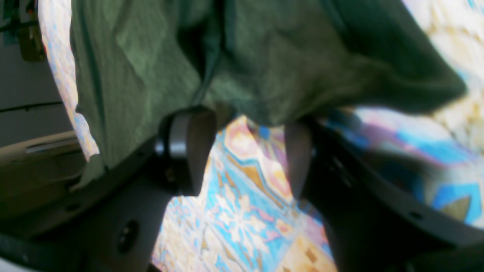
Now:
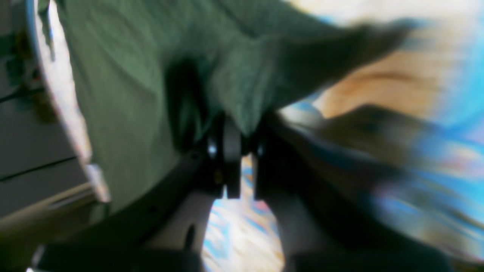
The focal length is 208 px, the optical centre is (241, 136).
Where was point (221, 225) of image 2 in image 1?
[263, 232]
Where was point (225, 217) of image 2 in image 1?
[275, 225]
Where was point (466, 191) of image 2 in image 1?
out of view
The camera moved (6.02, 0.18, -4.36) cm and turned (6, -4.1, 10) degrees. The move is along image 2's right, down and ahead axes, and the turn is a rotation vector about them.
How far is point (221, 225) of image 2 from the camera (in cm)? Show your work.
Match in image 1: (263, 232)
Lens distortion: small
With the camera's turn undone = (263, 232) rotated by (-6, 4.1, -10) degrees = (299, 254)
Parallax in x = 299 - 221 = 78 px
Pixels from centre = 299 - 241 = 58 px
Depth = (focal length * move right - pixels from centre * move ahead) / parallax = (208 * 6.02 - 58 * (-4.36)) / 78 = (1252.16 - (-252.88)) / 78 = 1505.04 / 78 = 19.3 cm
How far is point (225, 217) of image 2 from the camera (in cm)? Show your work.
Match in image 1: (275, 225)
Lens distortion: small
With the camera's turn undone = (275, 225) rotated by (-6, 4.1, -10) degrees = (311, 245)
Parallax in x = 311 - 225 = 86 px
Pixels from centre = 311 - 241 = 70 px
Depth = (focal length * move right - pixels from centre * move ahead) / parallax = (208 * 6.02 - 70 * (-4.36)) / 86 = (1252.16 - (-305.2)) / 86 = 1557.36 / 86 = 18.1 cm
